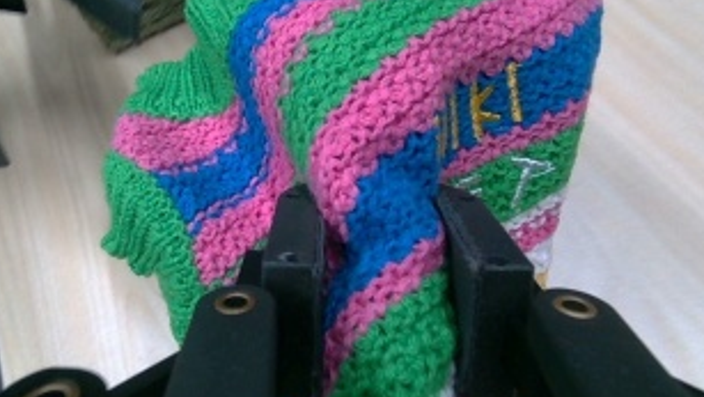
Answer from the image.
camera-nearest of point x=404, y=182 and point x=622, y=109 ... point x=404, y=182
point x=278, y=145 camera distance ... 11.1 centimeters
more distant: point x=319, y=159 or point x=19, y=271 ... point x=19, y=271
point x=677, y=193 observed depth ... 22.0 centimeters
point x=1, y=343 depth (from camera) ... 23.2 centimeters
